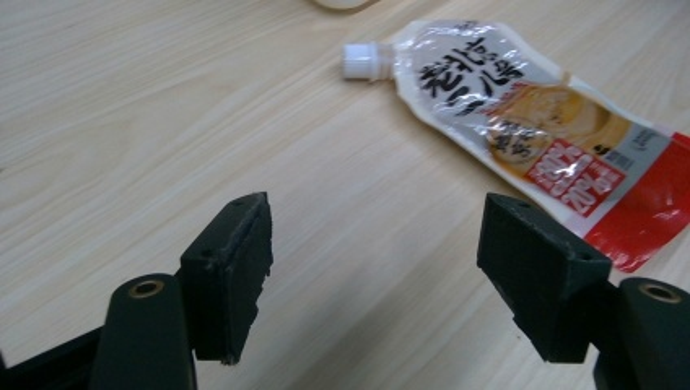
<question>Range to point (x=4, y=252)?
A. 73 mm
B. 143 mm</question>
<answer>B</answer>
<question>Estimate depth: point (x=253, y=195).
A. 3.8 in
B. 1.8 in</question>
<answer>A</answer>
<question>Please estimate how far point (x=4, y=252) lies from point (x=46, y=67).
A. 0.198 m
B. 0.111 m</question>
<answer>B</answer>
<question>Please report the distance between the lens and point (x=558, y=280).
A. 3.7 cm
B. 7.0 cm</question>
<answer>B</answer>
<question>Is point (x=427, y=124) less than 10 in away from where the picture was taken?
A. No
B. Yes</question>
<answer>B</answer>
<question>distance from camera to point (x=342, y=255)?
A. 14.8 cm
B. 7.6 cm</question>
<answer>A</answer>
